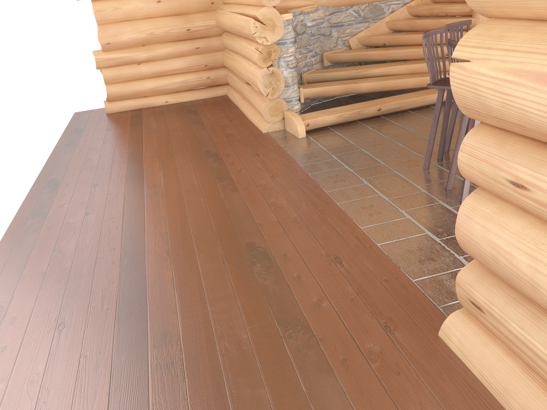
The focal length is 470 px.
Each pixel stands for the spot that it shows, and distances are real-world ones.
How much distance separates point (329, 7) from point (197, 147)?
3.19 m

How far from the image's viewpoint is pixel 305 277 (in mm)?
3302

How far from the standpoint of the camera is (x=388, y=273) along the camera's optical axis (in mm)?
3244

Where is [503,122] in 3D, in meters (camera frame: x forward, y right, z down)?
(1.96, 0.95, -0.34)

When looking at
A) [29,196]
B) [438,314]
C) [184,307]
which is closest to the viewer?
[438,314]

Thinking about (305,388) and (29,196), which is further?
(29,196)

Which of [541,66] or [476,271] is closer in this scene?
[541,66]

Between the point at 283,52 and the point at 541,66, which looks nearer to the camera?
the point at 541,66

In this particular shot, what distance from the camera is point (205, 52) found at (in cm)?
899

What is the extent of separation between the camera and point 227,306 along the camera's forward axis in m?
3.10

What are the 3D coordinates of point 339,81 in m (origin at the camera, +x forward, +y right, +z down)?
(7.06, 0.98, -1.84)

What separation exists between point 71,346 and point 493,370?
7.82 ft

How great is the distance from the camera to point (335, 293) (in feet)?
10.2

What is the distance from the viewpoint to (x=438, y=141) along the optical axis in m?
5.55

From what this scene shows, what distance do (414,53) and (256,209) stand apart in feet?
14.1

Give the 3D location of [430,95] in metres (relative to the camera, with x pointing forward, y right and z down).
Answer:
(6.75, 2.23, -1.56)

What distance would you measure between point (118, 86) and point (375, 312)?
7449 mm

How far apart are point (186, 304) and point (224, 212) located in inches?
54.9

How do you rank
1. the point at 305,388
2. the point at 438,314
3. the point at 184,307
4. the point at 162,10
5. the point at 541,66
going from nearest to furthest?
1. the point at 541,66
2. the point at 305,388
3. the point at 438,314
4. the point at 184,307
5. the point at 162,10

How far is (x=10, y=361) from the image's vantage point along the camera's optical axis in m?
2.84

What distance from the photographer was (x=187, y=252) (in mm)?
3814

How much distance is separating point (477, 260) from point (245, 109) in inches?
229

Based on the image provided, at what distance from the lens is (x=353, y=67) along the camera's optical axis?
737cm
